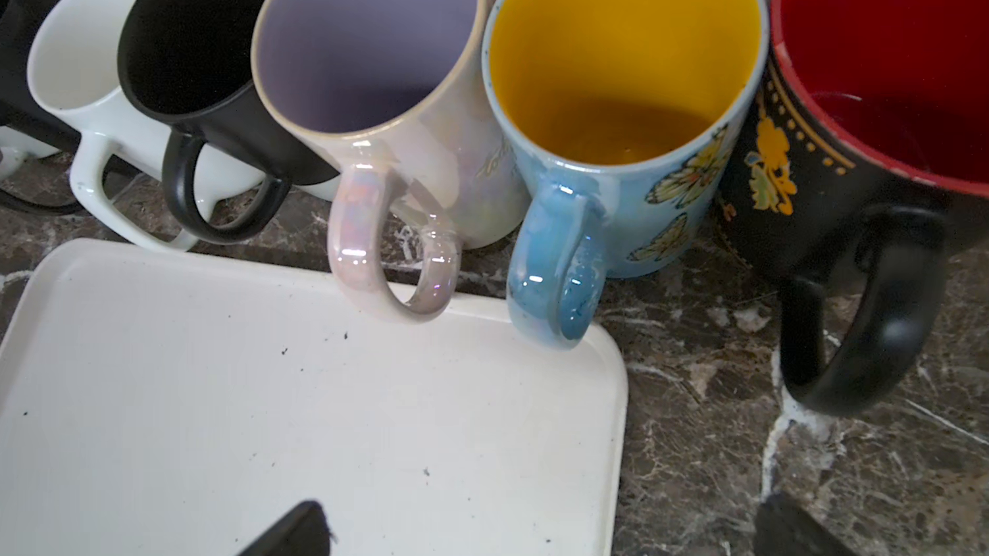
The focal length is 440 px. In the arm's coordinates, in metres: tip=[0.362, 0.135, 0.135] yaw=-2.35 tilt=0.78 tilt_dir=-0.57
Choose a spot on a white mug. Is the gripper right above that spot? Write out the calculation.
White mug: pixel (370, 23)
Going straight down, the gripper lands at: (588, 462)
Gap right in the picture ~ -0.080 m
Gap up in the picture ~ 0.171 m
Picture right, in the arm's axes = (cos(yaw), sin(yaw)) = (cos(-2.35), sin(-2.35)) = (-0.703, -0.711)
Picture up, in the arm's axes = (-sin(yaw), cos(yaw)) = (0.711, -0.703)
Move = gap right * picture right + gap up * picture up = -0.080 * (-0.703, -0.711) + 0.171 * (0.711, -0.703) = (0.178, -0.063) m
Target = tip + move = (0.362, 0.135) + (0.178, -0.063) = (0.540, 0.072) m
Distance to move = sqrt(0.178**2 + (-0.063)**2) = 0.189 m
Lined up (within 0.02 m)? 0.189 >= 0.02, so no
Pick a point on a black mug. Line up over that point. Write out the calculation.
Black mug: pixel (185, 78)
Going straight down, the gripper lands at: (588, 462)
Gap right in the picture ~ -0.179 m
Gap up in the picture ~ 0.164 m
Picture right, in the arm's axes = (cos(yaw), sin(yaw)) = (cos(-2.35), sin(-2.35)) = (-0.703, -0.711)
Picture up, in the arm's axes = (-sin(yaw), cos(yaw)) = (0.711, -0.703)
Move = gap right * picture right + gap up * picture up = -0.179 * (-0.703, -0.711) + 0.164 * (0.711, -0.703) = (0.242, 0.012) m
Target = tip + move = (0.362, 0.135) + (0.242, 0.012) = (0.604, 0.147) m
Distance to move = sqrt(0.242**2 + 0.012**2) = 0.242 m
Already lined up (within 0.02 m)? 0.242 >= 0.02, so no
